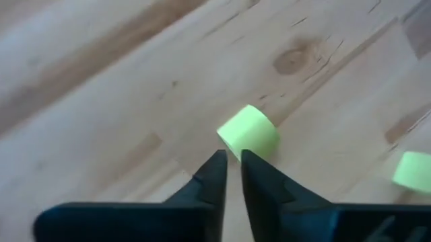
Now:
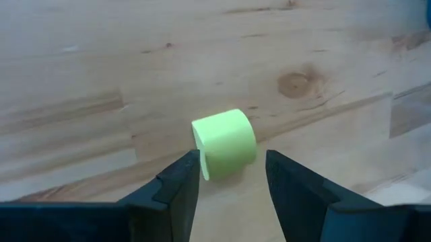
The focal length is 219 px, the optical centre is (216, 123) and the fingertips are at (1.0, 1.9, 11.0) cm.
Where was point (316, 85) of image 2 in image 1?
[311, 51]
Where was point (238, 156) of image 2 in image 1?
[262, 142]
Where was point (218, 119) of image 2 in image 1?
[236, 122]
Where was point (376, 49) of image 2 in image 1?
out of view
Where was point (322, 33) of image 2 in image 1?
[295, 6]
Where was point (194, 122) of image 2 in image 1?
[219, 130]
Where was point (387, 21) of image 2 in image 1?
out of view
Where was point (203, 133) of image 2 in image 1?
[228, 138]
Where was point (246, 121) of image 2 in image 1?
[259, 113]
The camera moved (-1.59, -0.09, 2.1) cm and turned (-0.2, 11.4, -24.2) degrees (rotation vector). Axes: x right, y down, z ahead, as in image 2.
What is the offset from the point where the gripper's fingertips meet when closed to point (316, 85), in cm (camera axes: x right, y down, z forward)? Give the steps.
Match in image 1: (311, 51)
Lens distortion: small
Without the rotation = (311, 51) rotated by (0.2, -11.4, 24.2) degrees = (283, 89)
Shift in x = 283 − 316 = -33 px
Pixels from centre = 283 − 216 = 67 px
Depth = (focal length × move right − pixels from centre × move ahead) ÷ shift = (219 × (-1.59) − 67 × 2.1) ÷ (-33) = (-348.21 − 140.7) ÷ (-33) = -488.91 ÷ (-33) = 14.8 cm
Right of the camera = (x − centre x) × depth ÷ focal length = (316 − 216) × 14.8 ÷ 219 = 6.8 cm
Down from the camera = (y − centre y) × depth ÷ focal length = (85 − 123) × 14.8 ÷ 219 = -2.6 cm
From the fingertips = (right, down, depth) − fingertips = (6.8, -2.6, 14.8) − (1.0, 1.9, 11.0) = (5.8, -4.5, 3.8) cm
Between the fingers? no
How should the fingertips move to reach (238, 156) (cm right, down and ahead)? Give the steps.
Match in image 1: (262, 142)
Lens distortion: small
Without the rotation = (262, 142) rotated by (0.2, -11.4, 24.2) degrees = (208, 149)
Shift in x = 208 − 238 = -30 px
Pixels from centre = 208 − 216 = -8 px
Depth = (focal length × move right − pixels from centre × move ahead) ÷ shift = (219 × (-1.59) − (-8) × 2.1) ÷ (-30) = (-348.21 − (-16.8)) ÷ (-30) = -331.41 ÷ (-30) = 11.0 cm
Right of the camera = (x − centre x) × depth ÷ focal length = (238 − 216) × 11.0 ÷ 219 = 1.1 cm
Down from the camera = (y − centre y) × depth ÷ focal length = (156 − 123) × 11.0 ÷ 219 = 1.7 cm
From the fingertips = (right, down, depth) − fingertips = (1.1, 1.7, 11.0) − (1.0, 1.9, 11.0) = (0.1, -0.2, 0.0) cm
Between the fingers? yes
